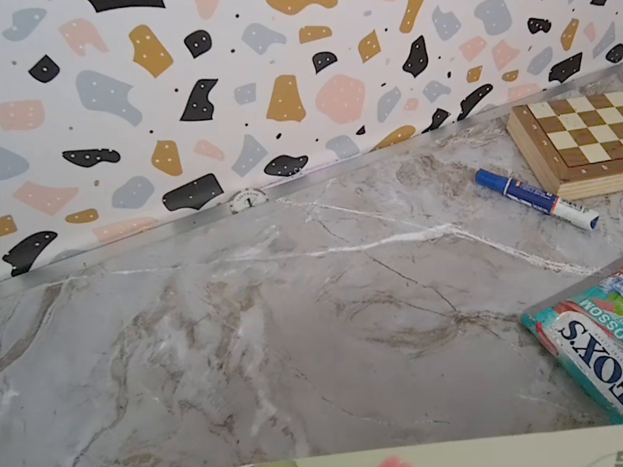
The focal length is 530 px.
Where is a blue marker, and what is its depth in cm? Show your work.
Position in the image: (498, 182)
Edges: (476, 174), (597, 223)
Apparent span = sqrt((597 - 476)^2 + (223 - 174)^2) = 131 px
Actual span: about 13.0 cm
Depth = focal length * actual span / apparent span = 530 * 13.0 / 131 = 52.6 cm
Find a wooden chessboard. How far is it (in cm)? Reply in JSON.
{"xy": [604, 143], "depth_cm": 58.2}
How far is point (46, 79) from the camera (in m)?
0.396
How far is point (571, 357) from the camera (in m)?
0.430
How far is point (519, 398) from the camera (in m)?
0.432
